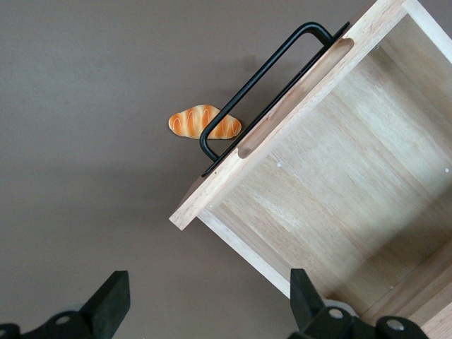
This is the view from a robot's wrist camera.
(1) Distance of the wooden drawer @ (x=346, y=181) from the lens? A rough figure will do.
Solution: About 355 mm
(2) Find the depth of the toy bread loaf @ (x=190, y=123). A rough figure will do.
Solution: About 486 mm
